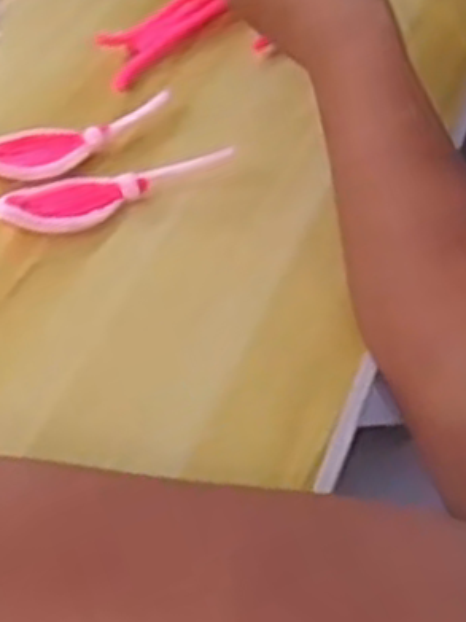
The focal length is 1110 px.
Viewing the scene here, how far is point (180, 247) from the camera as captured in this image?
51.8 cm

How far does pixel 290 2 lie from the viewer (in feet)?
1.75

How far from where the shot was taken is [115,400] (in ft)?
1.50

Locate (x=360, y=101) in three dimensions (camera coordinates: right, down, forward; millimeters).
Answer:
(59, -97, 513)

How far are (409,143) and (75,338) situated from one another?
0.563 feet

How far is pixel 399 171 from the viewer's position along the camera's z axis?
1.630ft

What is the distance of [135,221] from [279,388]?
0.11 metres

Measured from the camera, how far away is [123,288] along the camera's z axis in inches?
19.60

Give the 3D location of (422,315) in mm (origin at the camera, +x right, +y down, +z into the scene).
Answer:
(80, 1, 491)

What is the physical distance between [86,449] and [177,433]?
37 mm

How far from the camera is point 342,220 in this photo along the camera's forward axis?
1.696 ft

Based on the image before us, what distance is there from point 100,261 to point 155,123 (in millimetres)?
102

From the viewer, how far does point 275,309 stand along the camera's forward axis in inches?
19.53

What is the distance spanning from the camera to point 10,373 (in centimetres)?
45.9

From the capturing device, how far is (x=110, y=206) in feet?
1.74

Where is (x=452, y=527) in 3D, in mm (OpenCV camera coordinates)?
(67, 66, 363)
